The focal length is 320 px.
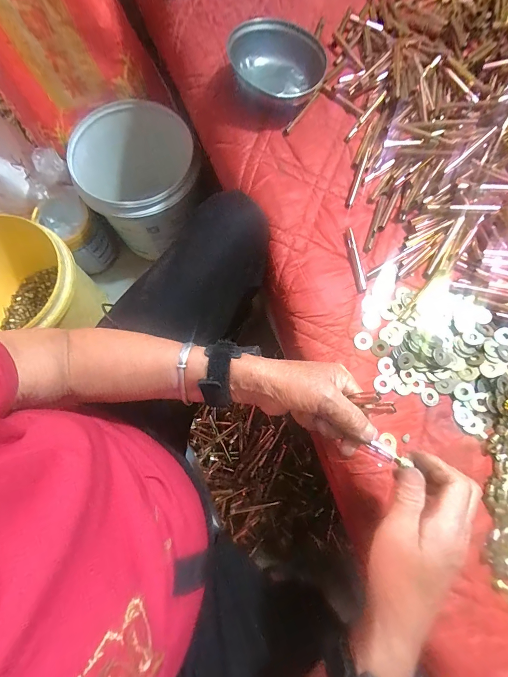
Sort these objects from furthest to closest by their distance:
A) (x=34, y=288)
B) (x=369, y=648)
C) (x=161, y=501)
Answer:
(x=34, y=288), (x=161, y=501), (x=369, y=648)

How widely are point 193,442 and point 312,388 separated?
0.474 m

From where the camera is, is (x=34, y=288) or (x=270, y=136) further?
(x=34, y=288)

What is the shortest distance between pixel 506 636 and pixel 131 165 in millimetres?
1091

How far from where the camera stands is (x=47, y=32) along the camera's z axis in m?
0.634

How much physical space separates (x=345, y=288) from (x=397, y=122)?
0.276 metres

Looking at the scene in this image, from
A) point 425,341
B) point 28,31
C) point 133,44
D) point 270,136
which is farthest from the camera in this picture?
point 133,44

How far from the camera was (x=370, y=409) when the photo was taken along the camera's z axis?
294 millimetres

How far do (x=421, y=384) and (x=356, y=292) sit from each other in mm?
140

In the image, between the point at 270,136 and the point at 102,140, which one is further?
the point at 102,140

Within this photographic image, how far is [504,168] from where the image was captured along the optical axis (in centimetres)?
44.2

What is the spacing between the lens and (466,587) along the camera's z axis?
345 mm

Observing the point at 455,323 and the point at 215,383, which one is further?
the point at 455,323

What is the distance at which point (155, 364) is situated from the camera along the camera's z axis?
30.8 cm

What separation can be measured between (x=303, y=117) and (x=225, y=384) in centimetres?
43.5

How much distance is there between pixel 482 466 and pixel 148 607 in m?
0.376

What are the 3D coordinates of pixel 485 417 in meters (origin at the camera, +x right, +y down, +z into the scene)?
(0.278, 0.094, 0.387)

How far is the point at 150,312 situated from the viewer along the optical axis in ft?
1.433

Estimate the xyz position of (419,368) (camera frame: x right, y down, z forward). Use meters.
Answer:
(0.204, 0.037, 0.398)

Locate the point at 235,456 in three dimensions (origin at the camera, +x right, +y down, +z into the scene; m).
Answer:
(-0.038, 0.245, 0.669)

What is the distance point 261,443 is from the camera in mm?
631

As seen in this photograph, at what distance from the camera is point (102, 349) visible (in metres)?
0.308

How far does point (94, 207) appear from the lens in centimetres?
69.4
